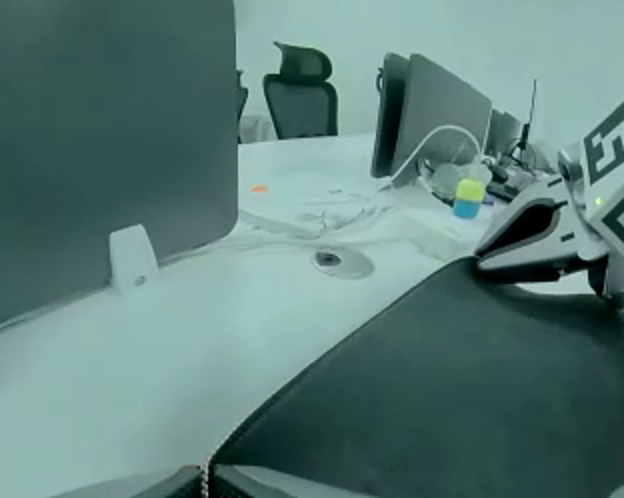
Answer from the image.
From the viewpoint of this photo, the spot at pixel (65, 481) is 0.085 m away.
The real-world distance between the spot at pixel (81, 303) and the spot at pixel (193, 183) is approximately 0.151 m.
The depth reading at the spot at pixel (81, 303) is 0.207 m.
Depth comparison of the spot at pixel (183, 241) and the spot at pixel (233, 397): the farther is the spot at pixel (183, 241).
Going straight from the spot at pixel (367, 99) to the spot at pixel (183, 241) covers 2.931 m.
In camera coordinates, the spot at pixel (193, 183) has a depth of 0.263 m.
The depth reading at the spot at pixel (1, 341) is 0.146 m.
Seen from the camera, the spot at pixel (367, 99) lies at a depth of 2.802 m.
